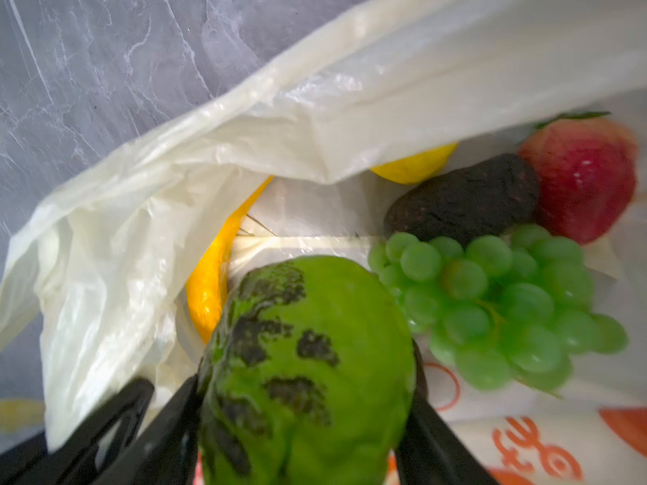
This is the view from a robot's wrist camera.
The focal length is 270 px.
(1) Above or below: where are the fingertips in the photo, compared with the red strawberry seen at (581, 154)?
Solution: below
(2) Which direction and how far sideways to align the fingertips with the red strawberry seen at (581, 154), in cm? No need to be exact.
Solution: right by 15
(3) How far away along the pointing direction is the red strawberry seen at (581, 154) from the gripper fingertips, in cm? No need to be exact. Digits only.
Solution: 8
